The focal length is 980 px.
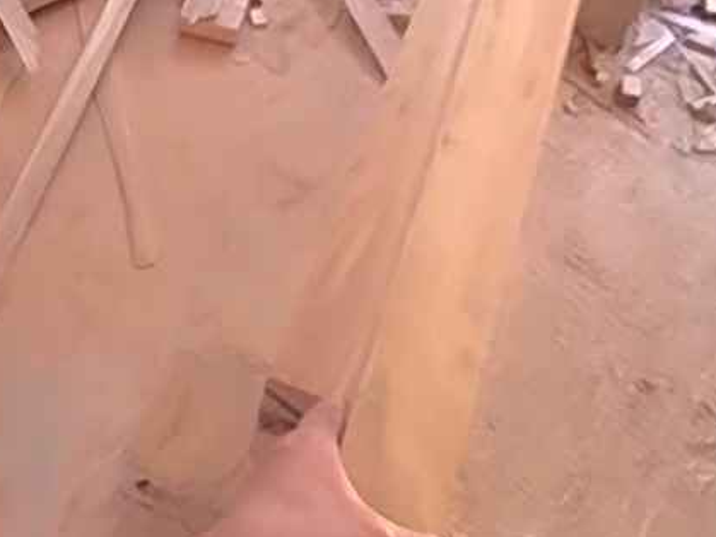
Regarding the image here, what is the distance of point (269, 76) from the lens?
188.8 cm

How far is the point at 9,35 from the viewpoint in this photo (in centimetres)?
181.3

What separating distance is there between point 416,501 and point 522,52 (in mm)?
246

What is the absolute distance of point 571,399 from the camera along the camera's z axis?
1678 mm

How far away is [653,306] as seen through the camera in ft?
5.88

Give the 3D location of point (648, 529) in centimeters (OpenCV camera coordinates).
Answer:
(41.8, 39.1, 157.9)

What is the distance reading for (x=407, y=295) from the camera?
19.07 inches

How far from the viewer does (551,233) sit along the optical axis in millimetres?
1801

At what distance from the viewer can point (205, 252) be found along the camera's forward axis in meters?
1.66

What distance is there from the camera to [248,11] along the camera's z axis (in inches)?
75.67

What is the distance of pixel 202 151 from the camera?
1793 mm

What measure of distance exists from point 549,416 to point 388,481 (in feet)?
4.13

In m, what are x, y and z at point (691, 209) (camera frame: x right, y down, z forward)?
(0.569, -0.104, 1.888)

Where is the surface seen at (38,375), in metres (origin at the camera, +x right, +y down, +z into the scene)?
(-0.514, 0.171, 1.507)
